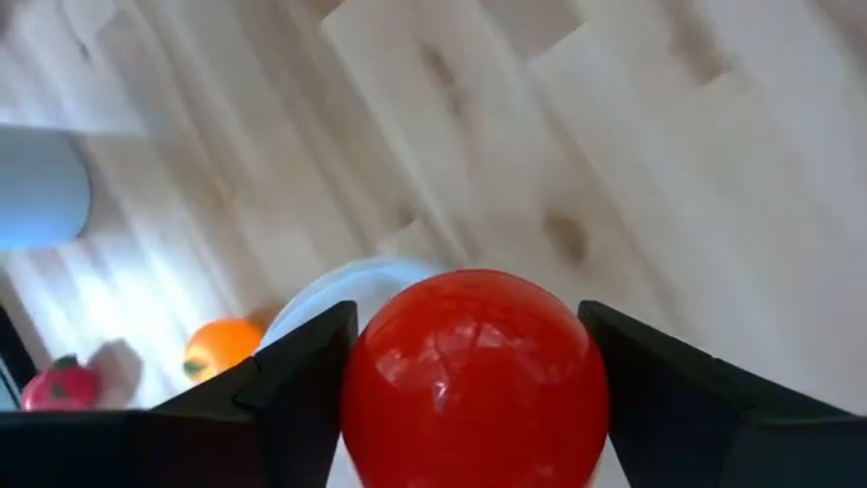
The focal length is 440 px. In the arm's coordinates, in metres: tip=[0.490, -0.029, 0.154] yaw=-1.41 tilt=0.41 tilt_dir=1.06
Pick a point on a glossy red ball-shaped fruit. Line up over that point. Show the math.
Glossy red ball-shaped fruit: at (473, 373)
Where the gripper would land: (477, 325)
Error right in the image ≈ 0.008 m
Error up in the image ≈ 0.002 m
Image right, in the arm's axes = (cos(yaw), sin(yaw)) = (cos(-1.41), sin(-1.41)) = (0.160, -0.987)
Image up, in the arm's axes = (-sin(yaw), cos(yaw)) = (0.987, 0.160)
Move = error right × image right + error up × image up = 0.008 × (0.160, -0.987) + 0.002 × (0.987, 0.160) = (0.003, -0.008) m
Target = tip + move = (0.490, -0.029) + (0.003, -0.008) = (0.493, -0.037) m
Length of the move = √(0.003² + (-0.008)²) = 0.009 m
Lined up to begin with (within 0.02 m)? 0.009 < 0.02, so yes
